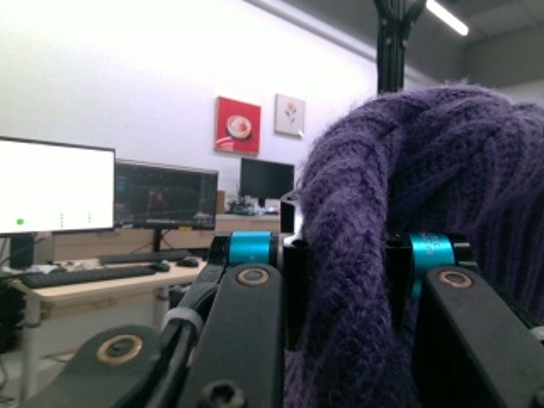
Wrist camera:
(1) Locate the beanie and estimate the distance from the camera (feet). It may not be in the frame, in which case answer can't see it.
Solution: (x=446, y=186), 0.3 feet
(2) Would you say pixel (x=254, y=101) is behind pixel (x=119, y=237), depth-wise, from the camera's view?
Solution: Yes.
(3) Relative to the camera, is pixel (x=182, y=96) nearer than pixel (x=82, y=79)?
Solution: No.
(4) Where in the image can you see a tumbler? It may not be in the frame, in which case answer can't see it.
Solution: can't see it
